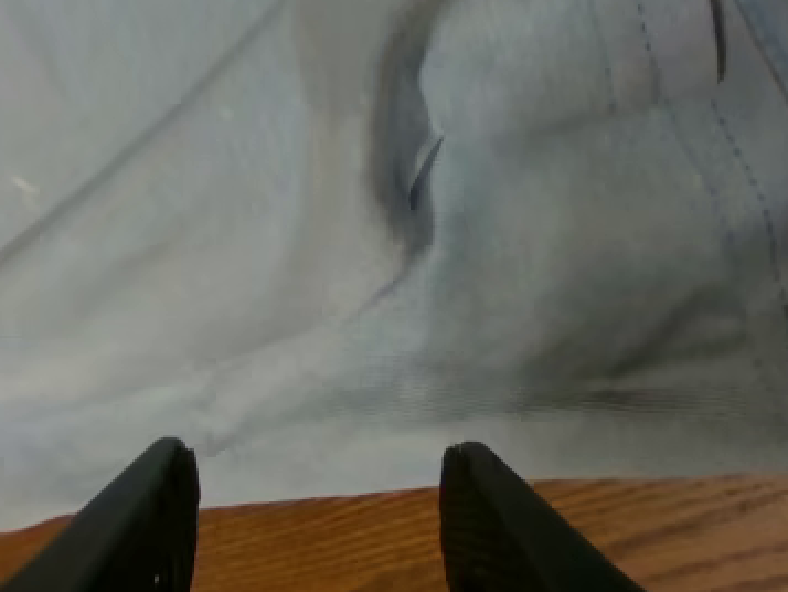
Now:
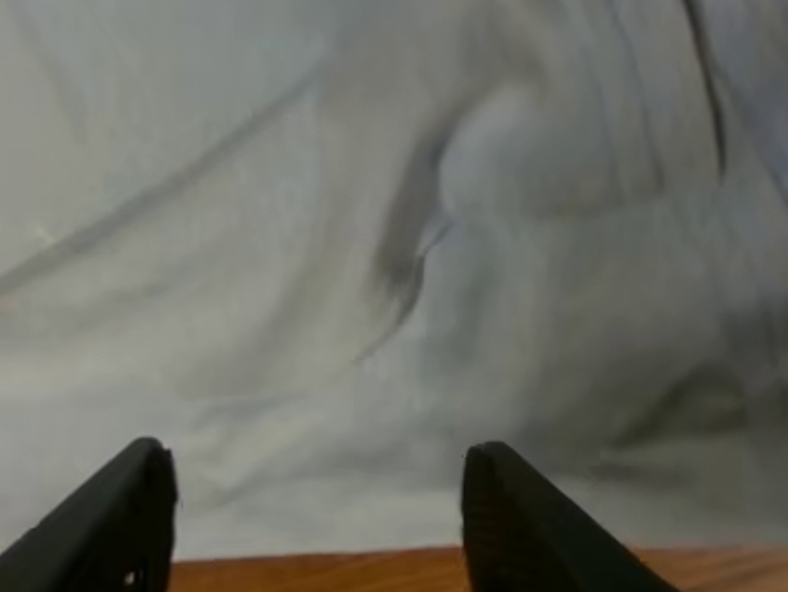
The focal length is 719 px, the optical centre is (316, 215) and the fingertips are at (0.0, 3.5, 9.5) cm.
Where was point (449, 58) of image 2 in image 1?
out of view
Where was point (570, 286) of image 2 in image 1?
[564, 207]
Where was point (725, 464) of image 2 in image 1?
[725, 389]
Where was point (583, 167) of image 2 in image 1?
[573, 71]
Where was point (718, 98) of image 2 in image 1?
out of view
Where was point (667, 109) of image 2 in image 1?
[661, 1]
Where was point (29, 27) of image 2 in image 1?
out of view
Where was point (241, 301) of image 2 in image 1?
[243, 251]
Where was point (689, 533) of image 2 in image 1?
[686, 463]
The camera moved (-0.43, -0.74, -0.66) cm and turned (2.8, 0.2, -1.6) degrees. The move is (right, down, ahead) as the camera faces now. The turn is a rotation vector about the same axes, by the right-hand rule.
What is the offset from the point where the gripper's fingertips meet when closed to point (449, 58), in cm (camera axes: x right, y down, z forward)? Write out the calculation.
Same point in image 1: out of view, so can't triangulate
Depth by eye ≈ 13.9 cm
Right of the camera = (x - centre x) * depth / focal length = (449 - 316) * 13.9 / 719 = 2.6 cm
Down from the camera = (y - centre y) * depth / focal length = (58 - 215) * 13.9 / 719 = -3.0 cm
Offset = (right, down, depth) - fingertips = (2.6, -3.0, 13.9) - (0.0, 3.5, 9.5) = (2.6, -6.5, 4.4) cm
Is that point where the fingertips would close? no
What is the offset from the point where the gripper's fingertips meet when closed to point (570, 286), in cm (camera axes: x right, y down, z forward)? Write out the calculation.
Same point in image 1: (564, 207)
Lens distortion: small
Corrected for the turn = (564, 207) rotated by (-2.8, -0.2, 1.6) degrees = (561, 249)
Disparity in y = 249 - 286 = -37 px
Pixels from centre = 249 - 215 = 34 px
Depth = (focal length * move down - pixels from centre * move ahead) / disparity = (719 * (-0.74) - 34 * (-0.66)) / (-37) = (-532.06 - (-22.44)) / (-37) = -509.62 / (-37) = 13.8 cm
Right of the camera = (x - centre x) * depth / focal length = (570 - 316) * 13.8 / 719 = 4.9 cm
Down from the camera = (y - centre y) * depth / focal length = (286 - 215) * 13.8 / 719 = 1.4 cm
Offset = (right, down, depth) - fingertips = (4.9, 1.4, 13.8) - (0.0, 3.5, 9.5) = (4.9, -2.1, 4.3) cm
Is that point where the fingertips would close? no
